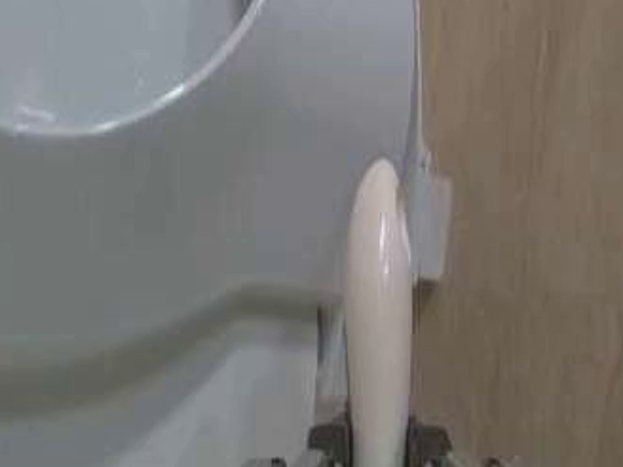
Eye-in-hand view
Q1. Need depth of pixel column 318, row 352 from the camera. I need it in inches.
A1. 13 inches

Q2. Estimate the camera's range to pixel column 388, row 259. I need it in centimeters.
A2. 19 centimeters

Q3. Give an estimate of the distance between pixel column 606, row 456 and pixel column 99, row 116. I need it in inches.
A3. 17 inches

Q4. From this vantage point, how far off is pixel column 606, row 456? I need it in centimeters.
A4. 49 centimeters

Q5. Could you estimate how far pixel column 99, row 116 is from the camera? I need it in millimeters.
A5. 281 millimeters

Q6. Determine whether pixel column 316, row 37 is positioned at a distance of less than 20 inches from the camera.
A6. yes

